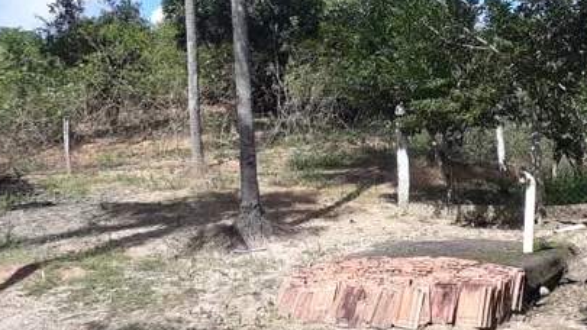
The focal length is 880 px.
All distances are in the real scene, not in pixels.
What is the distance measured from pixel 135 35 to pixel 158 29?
2.12 m

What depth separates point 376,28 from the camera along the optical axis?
43.0 feet

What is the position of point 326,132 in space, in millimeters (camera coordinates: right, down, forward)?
(738, -720, 19297)

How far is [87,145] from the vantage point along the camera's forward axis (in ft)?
73.1

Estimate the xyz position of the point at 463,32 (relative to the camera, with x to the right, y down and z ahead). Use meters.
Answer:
(2.09, -1.63, 10.65)

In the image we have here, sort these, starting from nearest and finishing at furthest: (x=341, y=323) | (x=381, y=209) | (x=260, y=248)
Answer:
(x=341, y=323)
(x=260, y=248)
(x=381, y=209)

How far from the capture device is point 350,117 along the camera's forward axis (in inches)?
764

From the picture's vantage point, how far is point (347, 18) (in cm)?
1445

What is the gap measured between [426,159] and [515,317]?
9701 mm

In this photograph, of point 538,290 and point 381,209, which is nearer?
point 538,290

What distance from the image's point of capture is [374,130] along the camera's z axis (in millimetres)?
18493

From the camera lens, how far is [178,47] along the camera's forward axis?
25.6m

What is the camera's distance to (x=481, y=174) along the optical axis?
1569 cm

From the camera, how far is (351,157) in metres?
18.1

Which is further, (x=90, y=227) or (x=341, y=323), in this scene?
(x=90, y=227)

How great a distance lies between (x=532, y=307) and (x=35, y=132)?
16.4 metres

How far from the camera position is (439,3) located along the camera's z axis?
10.7m

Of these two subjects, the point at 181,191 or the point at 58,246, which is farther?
the point at 181,191

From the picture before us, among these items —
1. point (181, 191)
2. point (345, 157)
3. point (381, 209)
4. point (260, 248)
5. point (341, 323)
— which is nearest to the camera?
point (341, 323)

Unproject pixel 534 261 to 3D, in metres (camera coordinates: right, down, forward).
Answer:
(2.08, 0.83, 7.59)

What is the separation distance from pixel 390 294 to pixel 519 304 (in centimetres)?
108

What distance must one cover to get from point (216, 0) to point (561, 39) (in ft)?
48.0

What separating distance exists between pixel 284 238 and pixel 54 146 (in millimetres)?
12059
